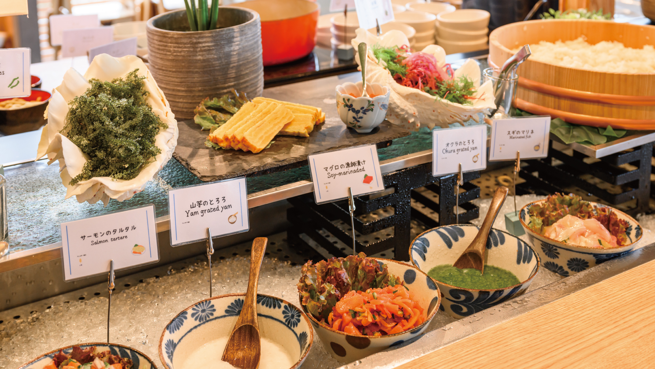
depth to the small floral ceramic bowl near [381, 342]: 103.1 cm
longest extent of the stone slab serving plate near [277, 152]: 38.4 cm
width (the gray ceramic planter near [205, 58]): 20.2 cm
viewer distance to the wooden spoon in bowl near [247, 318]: 110.7 cm
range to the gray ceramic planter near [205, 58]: 135.5 cm
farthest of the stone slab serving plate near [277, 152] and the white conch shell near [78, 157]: the stone slab serving plate
